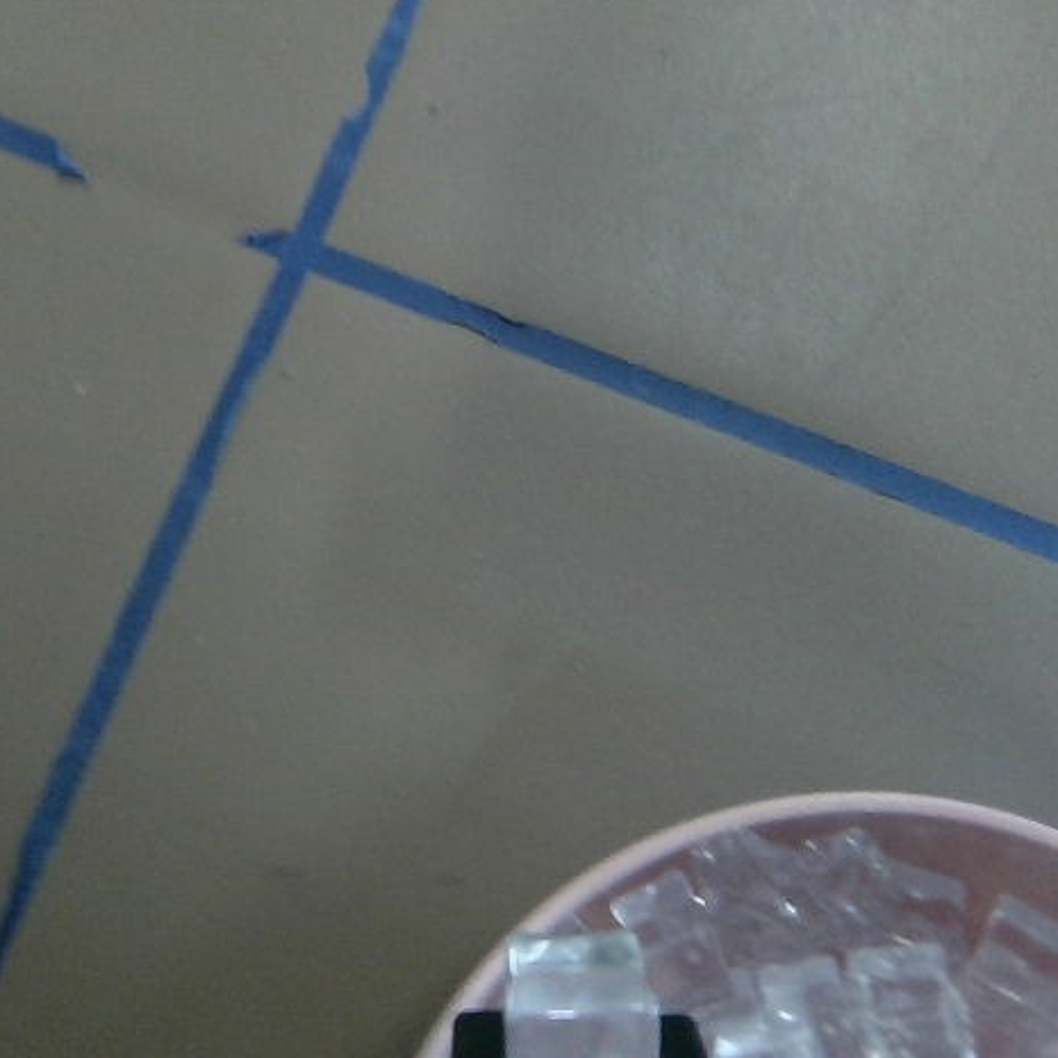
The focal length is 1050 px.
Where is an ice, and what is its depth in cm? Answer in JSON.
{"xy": [581, 1002], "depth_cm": 15.7}
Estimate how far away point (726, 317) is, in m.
0.319
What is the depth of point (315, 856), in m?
0.301
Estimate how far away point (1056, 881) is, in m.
0.220
